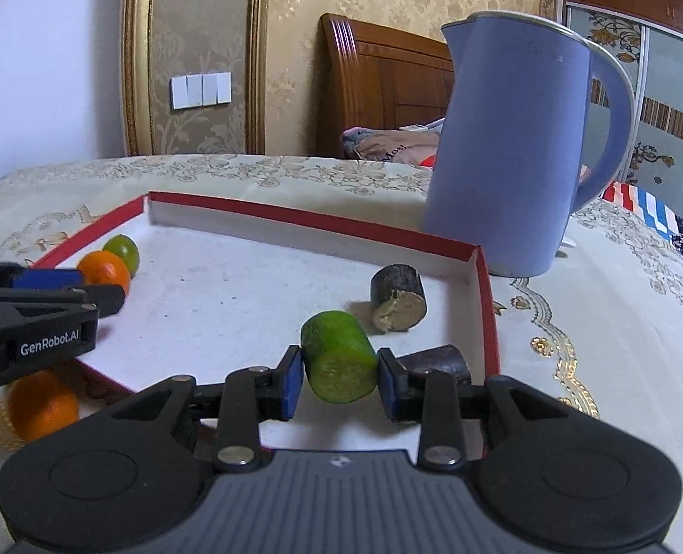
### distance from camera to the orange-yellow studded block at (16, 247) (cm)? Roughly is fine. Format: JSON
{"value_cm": null}

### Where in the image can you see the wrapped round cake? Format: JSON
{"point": null}

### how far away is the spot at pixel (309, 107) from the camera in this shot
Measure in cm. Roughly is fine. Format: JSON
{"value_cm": 109}

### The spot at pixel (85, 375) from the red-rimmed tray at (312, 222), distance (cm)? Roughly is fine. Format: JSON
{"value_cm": 21}

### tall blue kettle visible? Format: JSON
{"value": true}

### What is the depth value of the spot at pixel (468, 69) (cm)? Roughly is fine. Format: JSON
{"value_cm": 25}

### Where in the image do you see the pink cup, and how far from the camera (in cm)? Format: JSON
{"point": null, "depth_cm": null}

